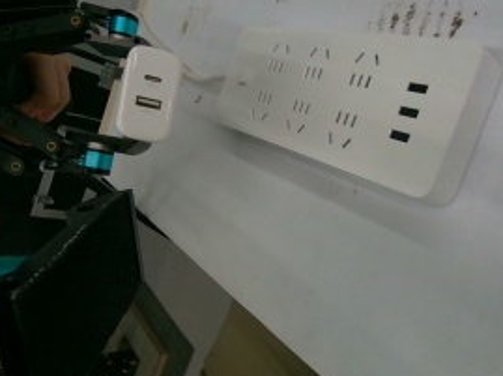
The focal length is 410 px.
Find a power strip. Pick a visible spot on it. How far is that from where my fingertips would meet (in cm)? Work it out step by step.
Where the fingertips would meet: pixel (317, 210), depth ~ 11.2 cm
Power strip: pixel (373, 101), depth ~ 24.1 cm
Ahead = object depth - fingertip depth = 24.1 - 11.2 = 12.9 cm
Right of the fingertips ~ 4.3 cm
Down from the fingertips ~ -5.5 cm
Distance = sqrt(ahead**2 + right**2 + down**2) = sqrt(12.9**2 + 4.3**2 + (-5.5)**2) = 14.7 cm
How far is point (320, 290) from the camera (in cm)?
27.8
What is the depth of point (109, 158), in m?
0.23
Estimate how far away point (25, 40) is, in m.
0.22
